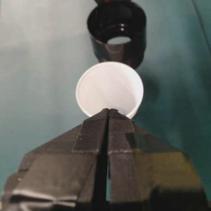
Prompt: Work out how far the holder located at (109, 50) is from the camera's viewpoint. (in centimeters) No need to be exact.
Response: The camera is 34 cm from the holder located at (109, 50).

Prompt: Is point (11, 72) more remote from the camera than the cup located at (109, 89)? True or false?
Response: true

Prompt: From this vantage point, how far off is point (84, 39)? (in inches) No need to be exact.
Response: Point (84, 39) sits about 18 in away.

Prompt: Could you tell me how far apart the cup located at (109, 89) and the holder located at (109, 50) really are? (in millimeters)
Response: 57 mm or so.

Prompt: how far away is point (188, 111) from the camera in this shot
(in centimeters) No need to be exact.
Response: The depth is 37 cm.

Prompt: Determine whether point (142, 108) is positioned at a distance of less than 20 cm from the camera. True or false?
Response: false

